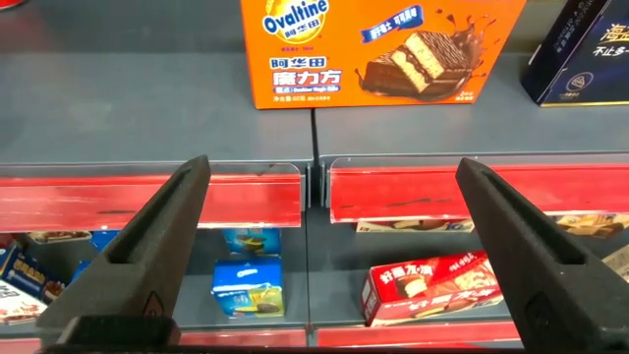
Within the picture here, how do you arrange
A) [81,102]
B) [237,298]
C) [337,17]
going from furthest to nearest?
[237,298] → [81,102] → [337,17]

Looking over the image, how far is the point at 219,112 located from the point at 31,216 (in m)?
0.150

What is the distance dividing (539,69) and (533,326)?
0.255 meters

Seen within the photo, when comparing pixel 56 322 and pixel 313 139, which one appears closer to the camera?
pixel 56 322

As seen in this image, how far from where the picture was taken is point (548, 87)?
0.252 m

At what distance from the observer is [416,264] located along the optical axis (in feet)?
1.625

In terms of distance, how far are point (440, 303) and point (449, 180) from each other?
1.136ft

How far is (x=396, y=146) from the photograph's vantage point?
0.231 meters

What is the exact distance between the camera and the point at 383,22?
0.684ft

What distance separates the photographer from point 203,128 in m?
0.243

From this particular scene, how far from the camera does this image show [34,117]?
24.7 centimetres

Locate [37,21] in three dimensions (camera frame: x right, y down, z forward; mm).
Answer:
(-288, -162, 333)

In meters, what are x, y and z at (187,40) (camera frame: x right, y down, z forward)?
(-0.126, -0.136, 0.320)

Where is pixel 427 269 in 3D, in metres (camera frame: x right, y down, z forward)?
(0.176, 0.145, 0.491)

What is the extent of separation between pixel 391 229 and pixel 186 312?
15.92 inches

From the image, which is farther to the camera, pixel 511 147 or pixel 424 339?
pixel 424 339

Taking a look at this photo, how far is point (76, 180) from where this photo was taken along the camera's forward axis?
0.214 metres

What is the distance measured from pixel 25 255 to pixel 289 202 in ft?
1.614

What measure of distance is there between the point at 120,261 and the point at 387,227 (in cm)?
59.0

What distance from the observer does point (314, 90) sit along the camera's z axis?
24.5 centimetres

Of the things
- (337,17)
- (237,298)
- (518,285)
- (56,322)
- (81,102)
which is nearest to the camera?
(56,322)

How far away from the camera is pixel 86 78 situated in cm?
28.1

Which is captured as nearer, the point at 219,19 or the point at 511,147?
the point at 511,147
